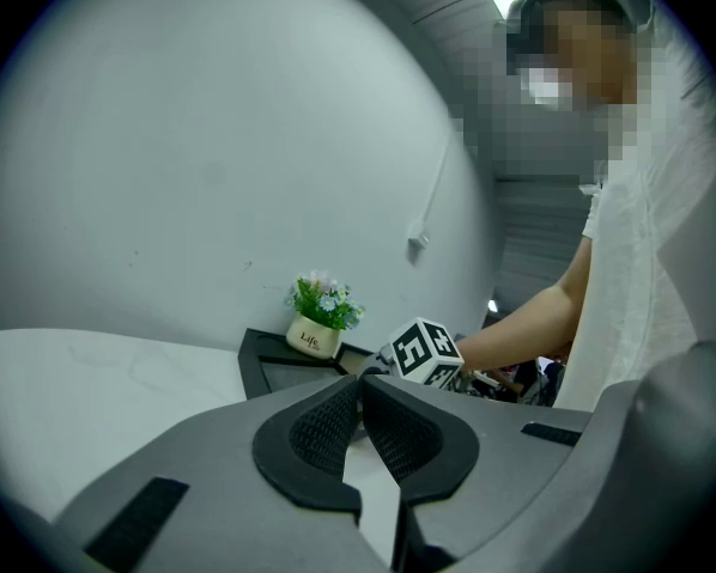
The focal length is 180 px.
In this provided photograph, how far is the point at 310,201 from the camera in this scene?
17.12 inches

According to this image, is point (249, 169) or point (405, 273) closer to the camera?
point (249, 169)

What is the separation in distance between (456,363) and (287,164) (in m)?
0.520

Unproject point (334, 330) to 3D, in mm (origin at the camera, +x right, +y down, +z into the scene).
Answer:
(-53, 101, 404)

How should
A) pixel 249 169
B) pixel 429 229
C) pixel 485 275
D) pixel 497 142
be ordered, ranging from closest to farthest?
pixel 249 169, pixel 429 229, pixel 497 142, pixel 485 275

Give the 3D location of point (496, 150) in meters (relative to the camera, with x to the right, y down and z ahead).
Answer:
(1.205, -1.193, 1.126)

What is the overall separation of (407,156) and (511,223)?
214.5 cm

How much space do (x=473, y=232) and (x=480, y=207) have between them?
251 mm

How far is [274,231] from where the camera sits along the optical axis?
399 mm

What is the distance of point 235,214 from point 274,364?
324mm

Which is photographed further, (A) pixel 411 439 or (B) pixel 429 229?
(B) pixel 429 229

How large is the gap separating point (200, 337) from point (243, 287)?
0.158 metres

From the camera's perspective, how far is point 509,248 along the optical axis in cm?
225.2

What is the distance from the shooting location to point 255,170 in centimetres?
33.4

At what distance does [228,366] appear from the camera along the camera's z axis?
1.039ft

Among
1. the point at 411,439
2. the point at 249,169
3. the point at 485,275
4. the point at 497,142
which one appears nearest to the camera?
the point at 411,439

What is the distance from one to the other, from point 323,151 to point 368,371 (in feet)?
1.762

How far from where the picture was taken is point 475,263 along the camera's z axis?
4.341ft

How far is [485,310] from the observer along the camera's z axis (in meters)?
1.971

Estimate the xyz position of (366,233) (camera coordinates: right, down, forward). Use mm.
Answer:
(29, -171, 574)

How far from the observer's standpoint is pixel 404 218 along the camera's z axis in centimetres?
66.8

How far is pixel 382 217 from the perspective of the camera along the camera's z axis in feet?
1.963

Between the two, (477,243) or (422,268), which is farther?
(477,243)
